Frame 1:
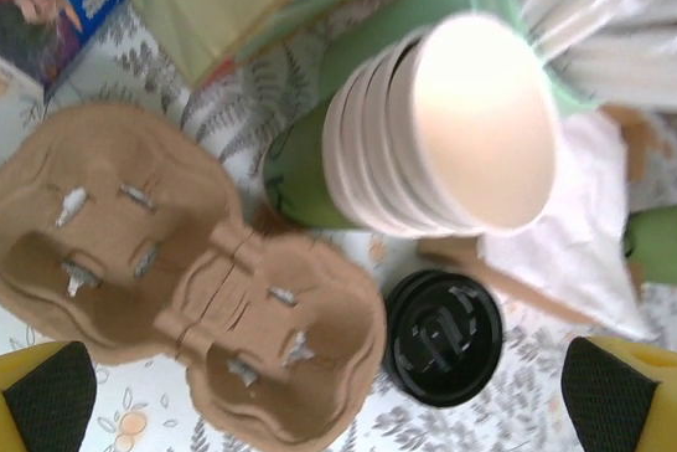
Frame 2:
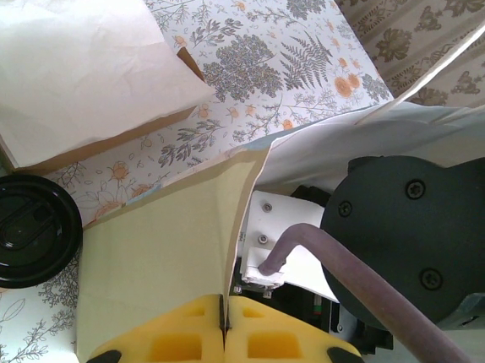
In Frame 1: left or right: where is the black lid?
right
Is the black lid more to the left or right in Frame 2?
left
